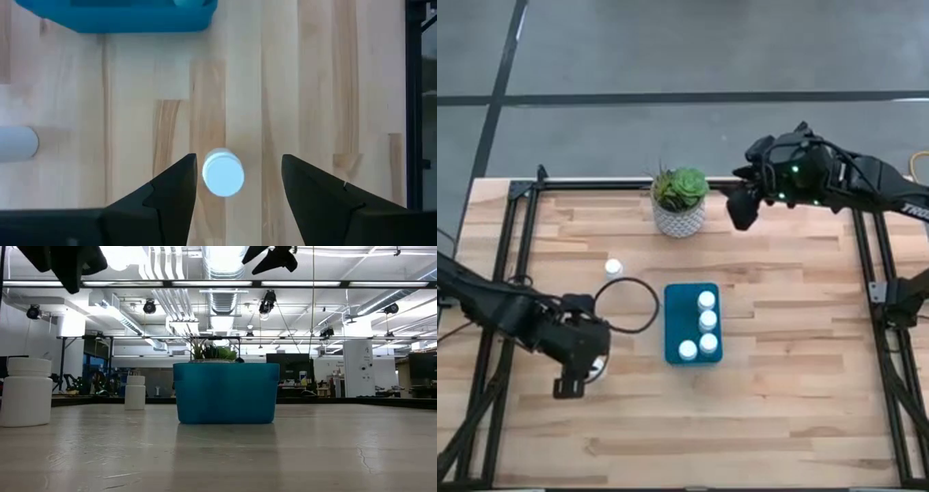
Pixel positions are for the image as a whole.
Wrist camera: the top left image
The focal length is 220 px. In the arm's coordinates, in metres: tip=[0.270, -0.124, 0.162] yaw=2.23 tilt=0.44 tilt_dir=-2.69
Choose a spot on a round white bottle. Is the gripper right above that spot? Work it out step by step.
Round white bottle: pixel (223, 174)
Where the gripper would land: (221, 153)
Offset right in the picture ≈ 0.001 m
Offset up in the picture ≈ -0.017 m
Picture right, in the arm's axes = (cos(yaw), sin(yaw)) = (cos(2.23), sin(2.23)) = (-0.612, 0.790)
Picture up, in the arm's axes = (-sin(yaw), cos(yaw)) = (-0.790, -0.612)
Move = offset right · picture right + offset up · picture up = 0.001 · (-0.612, 0.790) + (-0.017) · (-0.790, -0.612) = (0.013, 0.011) m
New position = tip + move = (0.270, -0.124) + (0.013, 0.011) = (0.283, -0.113) m
Length of the move = √(0.013² + 0.011²) = 0.017 m
Lined up (within 0.02 m)? 0.017 < 0.02, so yes
